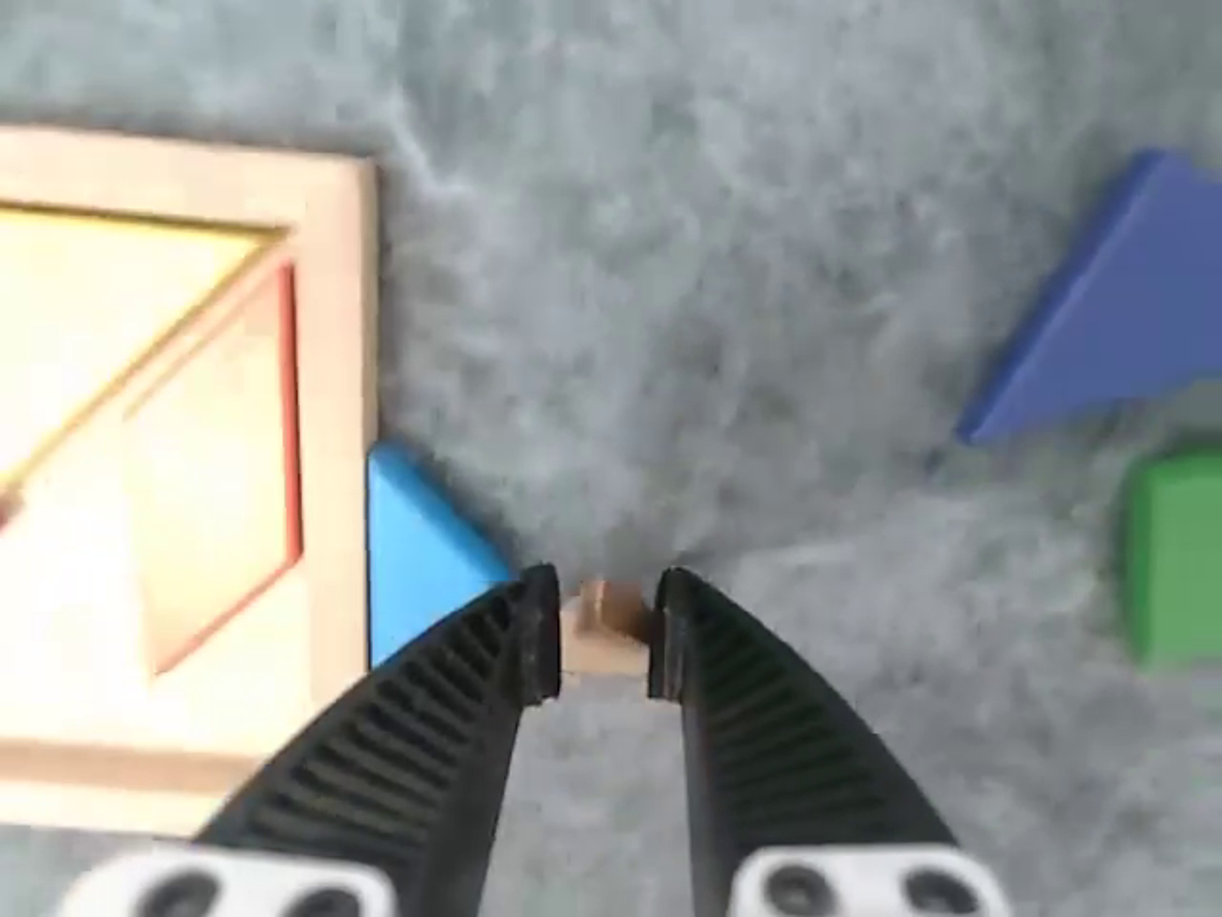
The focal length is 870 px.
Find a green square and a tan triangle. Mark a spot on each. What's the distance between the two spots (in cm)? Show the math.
Green square: pixel (1173, 545), depth ≈ 14.3 cm
Tan triangle: pixel (96, 287), depth ≈ 13.4 cm
Offset across the image ≈ 17.6 cm
Depth offset = 14.3 - 13.4 = 0.9 cm
Straight-line distance = √(offset across the image² + depth offset²) = √(17.6² + 0.9²) = 17.6 cm
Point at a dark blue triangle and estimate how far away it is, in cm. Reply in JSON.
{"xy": [1121, 325], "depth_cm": 13.3}
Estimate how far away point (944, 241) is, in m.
0.135
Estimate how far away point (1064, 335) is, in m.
0.133
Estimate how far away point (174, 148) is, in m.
0.127
